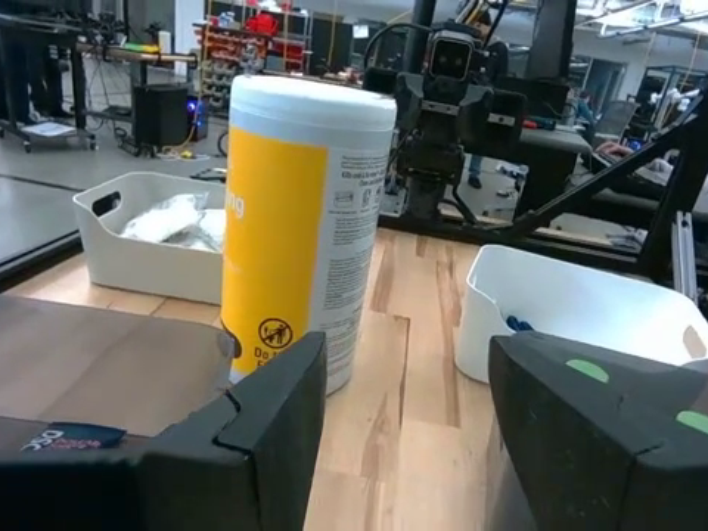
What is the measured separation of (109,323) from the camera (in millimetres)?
326

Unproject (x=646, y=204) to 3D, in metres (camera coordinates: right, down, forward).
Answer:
(0.452, -0.094, 0.723)

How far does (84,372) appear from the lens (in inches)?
11.26

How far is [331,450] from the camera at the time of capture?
0.259m

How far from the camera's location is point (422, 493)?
0.243 meters

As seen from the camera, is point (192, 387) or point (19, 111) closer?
point (192, 387)

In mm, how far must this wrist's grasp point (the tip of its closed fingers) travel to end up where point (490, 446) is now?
198

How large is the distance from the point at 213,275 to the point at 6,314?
142 mm

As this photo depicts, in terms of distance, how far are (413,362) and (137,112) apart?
11.078 ft

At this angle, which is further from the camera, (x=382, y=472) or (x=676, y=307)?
(x=676, y=307)

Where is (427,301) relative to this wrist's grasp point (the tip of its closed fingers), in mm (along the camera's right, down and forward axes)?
(49, 10, 293)

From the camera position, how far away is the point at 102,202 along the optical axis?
0.444 metres

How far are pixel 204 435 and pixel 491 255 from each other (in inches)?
16.68

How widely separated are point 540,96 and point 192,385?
0.929m

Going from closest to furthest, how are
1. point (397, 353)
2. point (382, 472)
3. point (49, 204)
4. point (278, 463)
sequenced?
1. point (278, 463)
2. point (382, 472)
3. point (397, 353)
4. point (49, 204)

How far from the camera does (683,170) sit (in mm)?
657

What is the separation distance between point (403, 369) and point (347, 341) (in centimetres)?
4.4

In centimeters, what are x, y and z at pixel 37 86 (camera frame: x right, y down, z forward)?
(-214.2, -121.3, 326.5)

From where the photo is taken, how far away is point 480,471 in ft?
0.849

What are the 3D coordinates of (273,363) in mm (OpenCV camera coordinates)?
(-15, 18, 88)

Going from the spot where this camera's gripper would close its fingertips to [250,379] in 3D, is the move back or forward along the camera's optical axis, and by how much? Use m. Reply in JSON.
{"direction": "back", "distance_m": 0.028}

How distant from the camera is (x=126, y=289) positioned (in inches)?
16.20

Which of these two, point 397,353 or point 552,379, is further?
point 397,353

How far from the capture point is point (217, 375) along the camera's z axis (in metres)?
0.297

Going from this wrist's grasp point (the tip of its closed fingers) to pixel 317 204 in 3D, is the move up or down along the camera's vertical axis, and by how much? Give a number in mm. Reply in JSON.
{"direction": "up", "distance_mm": 57}

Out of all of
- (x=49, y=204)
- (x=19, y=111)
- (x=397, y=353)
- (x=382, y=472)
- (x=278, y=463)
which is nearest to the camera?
(x=278, y=463)

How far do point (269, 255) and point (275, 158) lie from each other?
0.063 m
